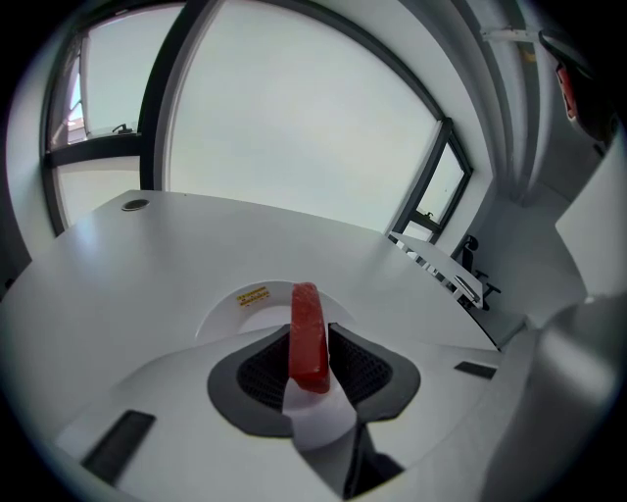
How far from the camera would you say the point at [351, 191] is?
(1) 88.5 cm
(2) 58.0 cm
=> 1
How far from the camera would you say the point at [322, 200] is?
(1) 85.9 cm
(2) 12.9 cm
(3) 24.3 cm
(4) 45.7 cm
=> 1
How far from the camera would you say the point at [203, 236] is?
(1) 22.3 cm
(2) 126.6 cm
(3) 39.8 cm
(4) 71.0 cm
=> 1
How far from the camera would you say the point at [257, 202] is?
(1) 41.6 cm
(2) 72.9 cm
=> 2
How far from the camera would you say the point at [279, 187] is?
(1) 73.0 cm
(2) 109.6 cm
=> 1
